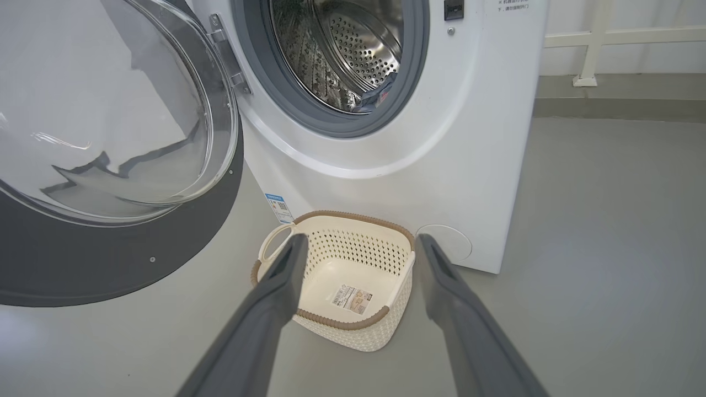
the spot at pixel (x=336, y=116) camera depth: 50.5 centimeters.
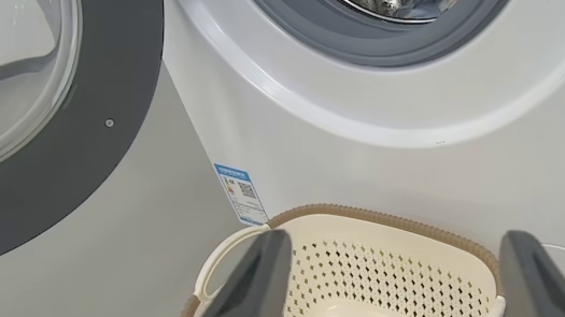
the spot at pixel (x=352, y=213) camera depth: 55.8 centimeters.
